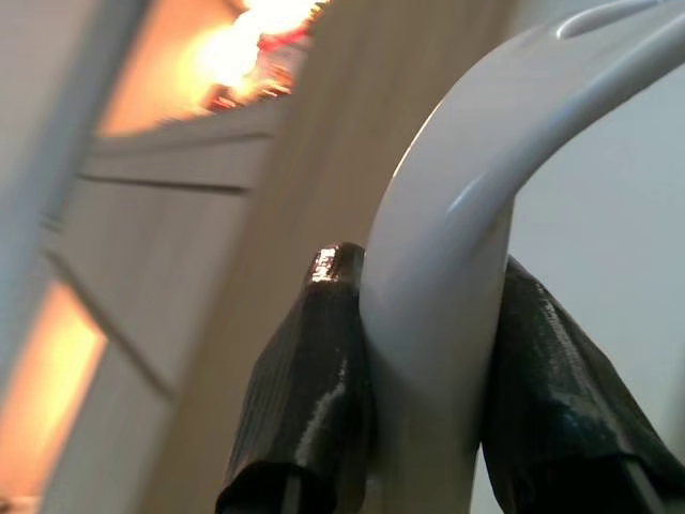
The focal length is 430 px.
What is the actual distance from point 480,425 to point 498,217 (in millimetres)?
33

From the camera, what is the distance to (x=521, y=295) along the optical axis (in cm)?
6.6

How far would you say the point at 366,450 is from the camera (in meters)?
0.062

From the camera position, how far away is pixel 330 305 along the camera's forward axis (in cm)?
6.3

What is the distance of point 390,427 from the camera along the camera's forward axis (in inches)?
2.54

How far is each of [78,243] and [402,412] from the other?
1052 millimetres

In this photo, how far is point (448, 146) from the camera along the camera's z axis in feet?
0.198

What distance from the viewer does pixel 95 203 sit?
37.06 inches

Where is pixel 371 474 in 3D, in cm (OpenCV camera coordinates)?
(0.5, 3.6, 7.0)

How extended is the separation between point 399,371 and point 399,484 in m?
0.023

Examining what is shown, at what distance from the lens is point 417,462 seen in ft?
0.219

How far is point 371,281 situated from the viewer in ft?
0.204

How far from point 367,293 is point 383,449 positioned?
25 millimetres

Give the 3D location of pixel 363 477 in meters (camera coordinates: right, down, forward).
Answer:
(0.003, 0.032, 0.061)

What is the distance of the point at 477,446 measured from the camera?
0.069 m

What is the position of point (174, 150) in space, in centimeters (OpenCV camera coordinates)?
(-31.5, -18.5, 81.1)

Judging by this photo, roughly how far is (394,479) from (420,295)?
0.033 metres

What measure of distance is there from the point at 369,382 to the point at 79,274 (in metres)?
0.973
